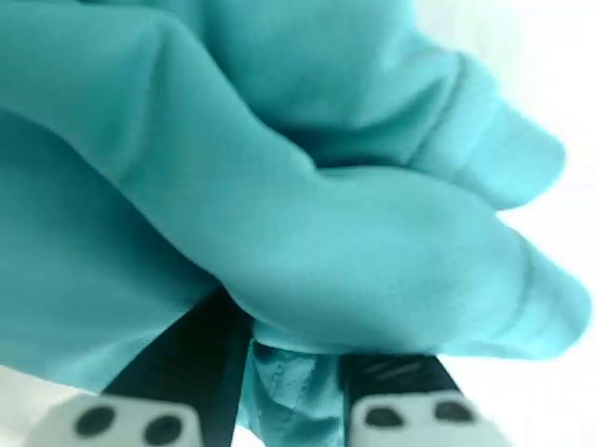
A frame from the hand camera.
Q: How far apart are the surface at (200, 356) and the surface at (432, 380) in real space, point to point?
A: They're about 5.0 centimeters apart.
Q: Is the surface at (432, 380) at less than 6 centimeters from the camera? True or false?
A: false
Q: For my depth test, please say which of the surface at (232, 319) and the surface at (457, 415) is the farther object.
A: The more distant is the surface at (232, 319).
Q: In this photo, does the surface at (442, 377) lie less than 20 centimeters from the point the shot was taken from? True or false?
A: true
